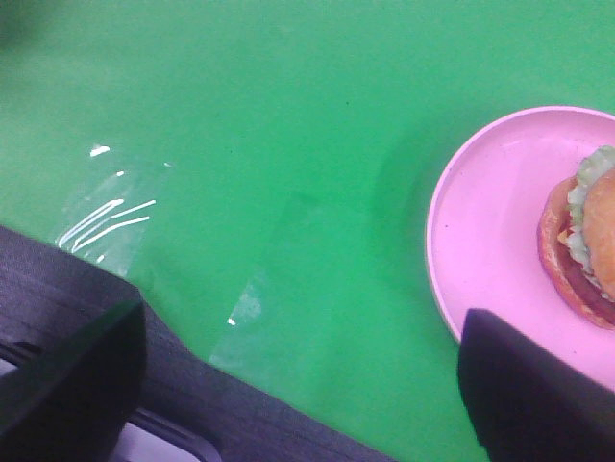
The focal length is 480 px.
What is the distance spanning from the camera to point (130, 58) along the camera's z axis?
0.36 metres

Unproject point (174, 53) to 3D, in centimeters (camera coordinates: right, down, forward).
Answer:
(-10.1, -12.0, 36.4)

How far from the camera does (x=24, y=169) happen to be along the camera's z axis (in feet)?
1.11

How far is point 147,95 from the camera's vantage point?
1.161 feet

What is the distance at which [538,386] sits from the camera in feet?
0.28

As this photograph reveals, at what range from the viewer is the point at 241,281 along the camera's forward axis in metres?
0.32

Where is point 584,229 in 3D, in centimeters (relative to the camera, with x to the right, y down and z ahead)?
(15.2, 0.9, 26.8)

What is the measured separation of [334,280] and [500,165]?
0.481 ft

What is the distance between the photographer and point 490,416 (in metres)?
0.10

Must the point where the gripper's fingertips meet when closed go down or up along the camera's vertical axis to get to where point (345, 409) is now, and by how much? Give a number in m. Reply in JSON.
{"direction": "down", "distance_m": 0.093}

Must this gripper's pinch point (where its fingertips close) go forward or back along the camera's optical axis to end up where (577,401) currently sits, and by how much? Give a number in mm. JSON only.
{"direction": "back", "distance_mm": 42}

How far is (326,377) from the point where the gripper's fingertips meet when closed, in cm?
20.5

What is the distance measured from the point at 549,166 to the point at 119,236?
0.31m

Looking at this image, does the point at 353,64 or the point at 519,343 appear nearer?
the point at 519,343

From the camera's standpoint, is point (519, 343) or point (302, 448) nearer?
point (519, 343)

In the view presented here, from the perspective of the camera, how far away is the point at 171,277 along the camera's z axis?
32.4 cm

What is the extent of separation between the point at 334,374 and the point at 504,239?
0.15 metres

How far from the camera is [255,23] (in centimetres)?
37.4

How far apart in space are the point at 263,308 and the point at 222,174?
0.324 feet

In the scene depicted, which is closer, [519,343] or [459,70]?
[519,343]

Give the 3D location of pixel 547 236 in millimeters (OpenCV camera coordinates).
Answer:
(153, 15, 311)

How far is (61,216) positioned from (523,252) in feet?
1.05

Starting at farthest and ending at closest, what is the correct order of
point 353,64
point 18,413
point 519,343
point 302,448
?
point 302,448
point 353,64
point 519,343
point 18,413

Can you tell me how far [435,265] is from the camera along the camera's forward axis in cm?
32.6

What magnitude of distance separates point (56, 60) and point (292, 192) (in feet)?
0.66

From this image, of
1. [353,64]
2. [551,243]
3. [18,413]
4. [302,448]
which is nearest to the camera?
[18,413]

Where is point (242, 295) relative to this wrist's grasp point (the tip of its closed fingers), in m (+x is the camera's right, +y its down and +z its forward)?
(-0.044, 0.024, 0.202)
